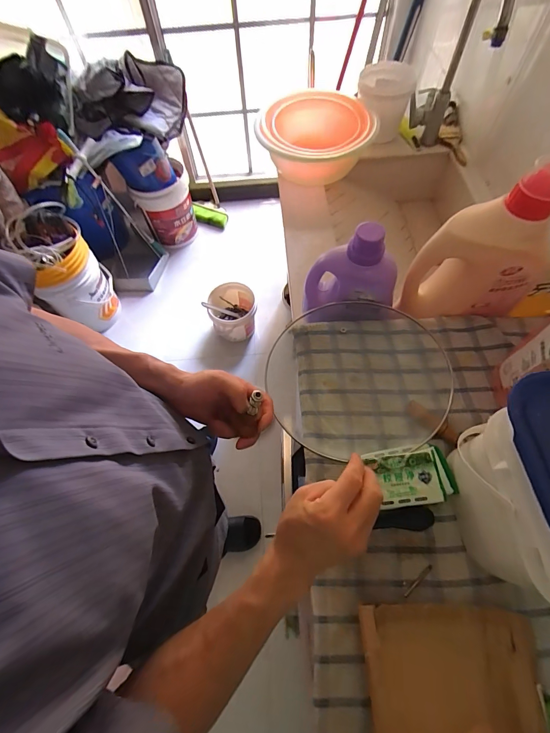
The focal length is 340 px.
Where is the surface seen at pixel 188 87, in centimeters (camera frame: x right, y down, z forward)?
(-43.1, -138.5, 168.4)

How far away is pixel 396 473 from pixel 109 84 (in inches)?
70.27

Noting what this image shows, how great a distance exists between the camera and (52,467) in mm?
228

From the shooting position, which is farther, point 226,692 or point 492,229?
point 492,229

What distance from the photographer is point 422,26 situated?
5.255ft

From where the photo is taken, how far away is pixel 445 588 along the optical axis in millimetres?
431

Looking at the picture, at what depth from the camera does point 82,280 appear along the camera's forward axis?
4.674ft

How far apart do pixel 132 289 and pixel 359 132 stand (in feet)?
4.448

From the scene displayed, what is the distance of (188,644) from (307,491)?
195mm

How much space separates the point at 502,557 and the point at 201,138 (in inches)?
84.31

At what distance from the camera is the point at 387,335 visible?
1.967ft

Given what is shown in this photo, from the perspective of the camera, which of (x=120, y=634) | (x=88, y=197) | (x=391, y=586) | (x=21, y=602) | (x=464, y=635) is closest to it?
(x=21, y=602)

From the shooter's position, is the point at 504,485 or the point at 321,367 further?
the point at 321,367

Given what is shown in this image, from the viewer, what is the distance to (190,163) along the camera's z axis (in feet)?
6.245

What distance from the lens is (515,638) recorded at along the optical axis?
0.372m

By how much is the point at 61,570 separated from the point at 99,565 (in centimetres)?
2.9

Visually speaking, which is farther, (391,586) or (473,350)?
(473,350)

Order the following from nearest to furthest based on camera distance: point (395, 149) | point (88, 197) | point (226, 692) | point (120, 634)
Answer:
1. point (120, 634)
2. point (226, 692)
3. point (395, 149)
4. point (88, 197)

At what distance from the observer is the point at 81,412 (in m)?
0.279

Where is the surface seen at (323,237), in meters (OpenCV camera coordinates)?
(0.144, -0.379, 1.000)

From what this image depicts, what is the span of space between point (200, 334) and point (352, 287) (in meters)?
1.460

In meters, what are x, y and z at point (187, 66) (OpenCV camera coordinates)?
(-0.409, -1.407, 1.590)

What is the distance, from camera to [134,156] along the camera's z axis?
4.900 ft
